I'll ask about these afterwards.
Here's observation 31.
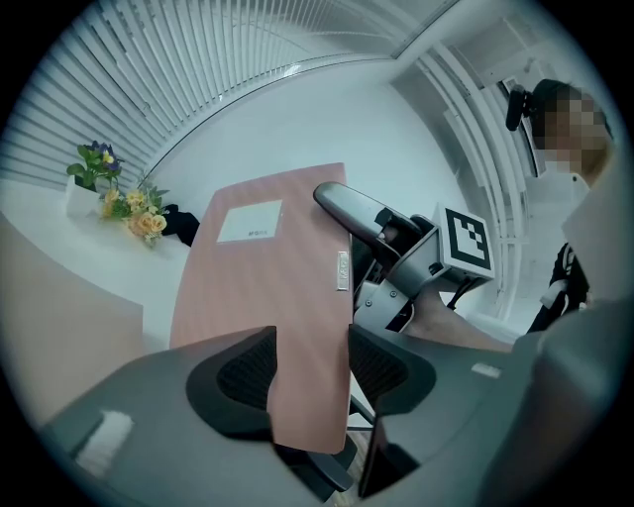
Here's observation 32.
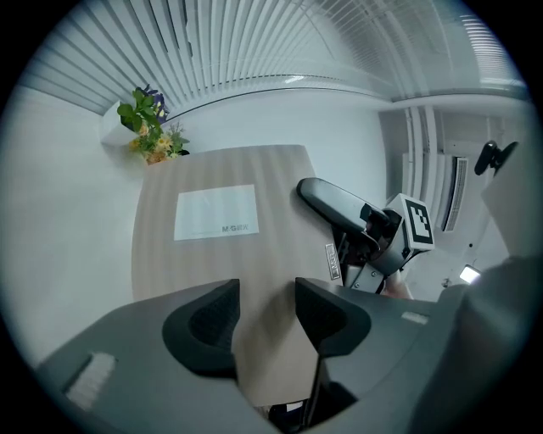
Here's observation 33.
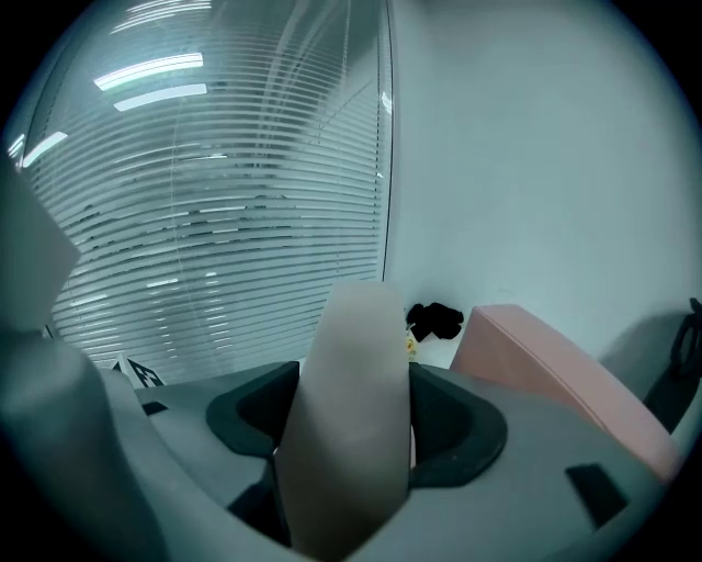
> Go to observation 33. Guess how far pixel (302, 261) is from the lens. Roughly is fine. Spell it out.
forty-two centimetres
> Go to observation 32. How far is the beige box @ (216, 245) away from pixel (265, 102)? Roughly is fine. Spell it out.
sixty-two centimetres
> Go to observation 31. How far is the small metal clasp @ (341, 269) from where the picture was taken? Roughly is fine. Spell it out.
thirteen centimetres
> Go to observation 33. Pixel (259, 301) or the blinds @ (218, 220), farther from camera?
pixel (259, 301)
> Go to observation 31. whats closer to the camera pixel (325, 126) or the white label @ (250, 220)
the white label @ (250, 220)
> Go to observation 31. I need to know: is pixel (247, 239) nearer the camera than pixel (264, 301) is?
no
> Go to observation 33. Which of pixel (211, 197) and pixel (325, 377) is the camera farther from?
pixel (211, 197)
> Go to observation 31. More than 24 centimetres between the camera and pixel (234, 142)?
yes
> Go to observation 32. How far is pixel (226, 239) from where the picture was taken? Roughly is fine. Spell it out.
thirteen centimetres
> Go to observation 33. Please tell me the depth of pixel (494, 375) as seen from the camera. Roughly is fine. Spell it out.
nine centimetres
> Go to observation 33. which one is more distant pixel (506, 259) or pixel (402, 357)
pixel (506, 259)
